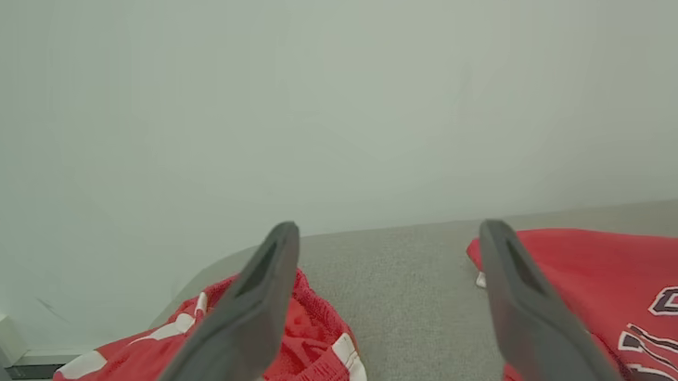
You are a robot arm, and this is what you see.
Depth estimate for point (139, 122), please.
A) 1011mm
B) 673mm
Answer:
B
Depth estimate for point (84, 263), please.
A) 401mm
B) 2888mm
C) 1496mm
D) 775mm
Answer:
D
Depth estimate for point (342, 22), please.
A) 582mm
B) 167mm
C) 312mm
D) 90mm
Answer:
A
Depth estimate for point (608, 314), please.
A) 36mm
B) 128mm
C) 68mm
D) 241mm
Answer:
D
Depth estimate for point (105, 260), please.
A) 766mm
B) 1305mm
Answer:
A
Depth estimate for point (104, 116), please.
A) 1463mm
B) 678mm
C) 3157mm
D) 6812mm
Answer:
B
